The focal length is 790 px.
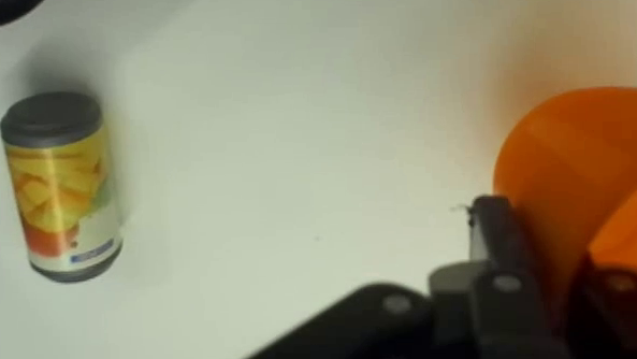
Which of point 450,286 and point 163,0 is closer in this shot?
point 450,286

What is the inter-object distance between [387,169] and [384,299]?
0.399 feet

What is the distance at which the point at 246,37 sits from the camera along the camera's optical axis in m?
0.22

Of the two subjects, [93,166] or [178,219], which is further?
[178,219]

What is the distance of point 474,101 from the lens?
225 millimetres

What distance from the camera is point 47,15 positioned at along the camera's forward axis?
22.8cm

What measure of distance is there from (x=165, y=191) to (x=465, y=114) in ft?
0.32

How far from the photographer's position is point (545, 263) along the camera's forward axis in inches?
5.65

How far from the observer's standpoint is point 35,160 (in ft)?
0.73

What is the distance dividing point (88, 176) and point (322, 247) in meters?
0.08

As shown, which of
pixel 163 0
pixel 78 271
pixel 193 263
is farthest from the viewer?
pixel 193 263

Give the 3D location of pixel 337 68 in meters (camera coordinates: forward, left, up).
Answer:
(0.225, -0.006, 0.032)

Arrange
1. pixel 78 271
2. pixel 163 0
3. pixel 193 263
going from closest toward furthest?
pixel 163 0, pixel 78 271, pixel 193 263

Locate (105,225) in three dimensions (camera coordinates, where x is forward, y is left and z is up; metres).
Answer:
(0.242, 0.063, -0.013)

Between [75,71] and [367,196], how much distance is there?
95mm

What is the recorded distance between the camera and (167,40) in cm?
22.7

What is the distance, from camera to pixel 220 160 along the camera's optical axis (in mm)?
245

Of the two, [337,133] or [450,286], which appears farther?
[337,133]

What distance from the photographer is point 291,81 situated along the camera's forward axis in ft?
0.75

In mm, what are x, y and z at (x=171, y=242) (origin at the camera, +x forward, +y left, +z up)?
(264, 48, -21)

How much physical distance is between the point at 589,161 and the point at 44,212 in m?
0.15

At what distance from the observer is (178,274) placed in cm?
27.1

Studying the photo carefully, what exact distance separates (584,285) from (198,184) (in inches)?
5.85
